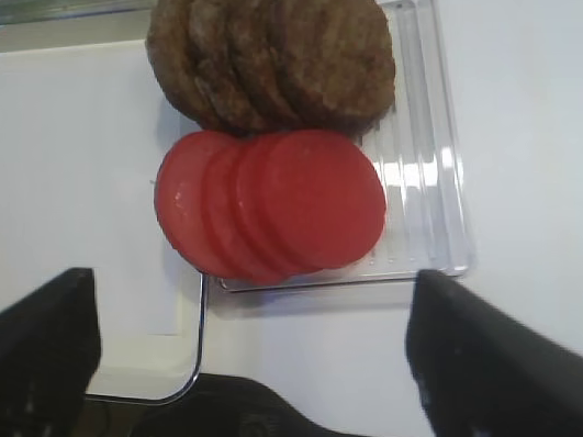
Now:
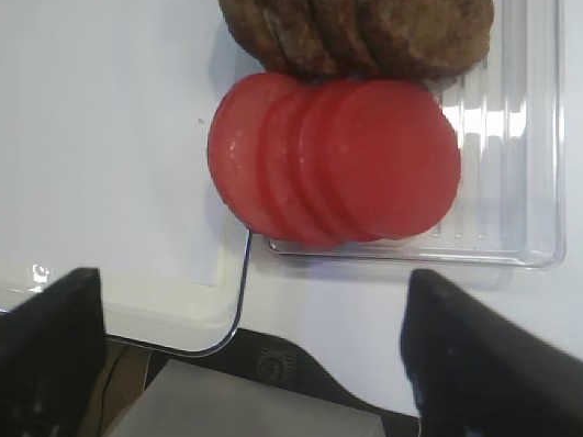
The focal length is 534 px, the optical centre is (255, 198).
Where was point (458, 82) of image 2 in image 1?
[374, 128]
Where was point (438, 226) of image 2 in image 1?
[372, 253]
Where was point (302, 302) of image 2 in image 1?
[260, 340]
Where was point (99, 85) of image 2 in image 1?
[55, 159]
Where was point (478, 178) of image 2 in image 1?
[401, 208]
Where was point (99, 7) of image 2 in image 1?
[52, 90]
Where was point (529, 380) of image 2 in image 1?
on the gripper
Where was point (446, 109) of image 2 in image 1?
[365, 151]
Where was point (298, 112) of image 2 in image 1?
[234, 163]
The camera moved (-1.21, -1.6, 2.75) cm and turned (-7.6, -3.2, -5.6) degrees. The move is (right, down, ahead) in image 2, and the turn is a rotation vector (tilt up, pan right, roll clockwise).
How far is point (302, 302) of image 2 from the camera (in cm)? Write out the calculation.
In image 1: (260, 340)
Lens distortion: small
Without the rotation = (260, 340) rotated by (7.6, 3.2, 5.6) degrees = (279, 268)
Shift in y = 268 - 302 = -34 px
Pixels from centre = 268 - 198 = 70 px
Depth = (focal length × move down - pixels from centre × move ahead) / shift = (534 × (-1.6) - 70 × 2.75) / (-34) = (-854.4 - 192.5) / (-34) = -1046.9 / (-34) = 30.8 cm
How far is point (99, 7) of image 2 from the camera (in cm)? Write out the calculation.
In image 1: (52, 90)
Lens distortion: small
Without the rotation = (52, 90) rotated by (7.6, 3.2, 5.6) degrees = (93, -2)
Shift in y = -2 - 7 = -9 px, too small to triangulate
Depth by eye ≈ 36.5 cm
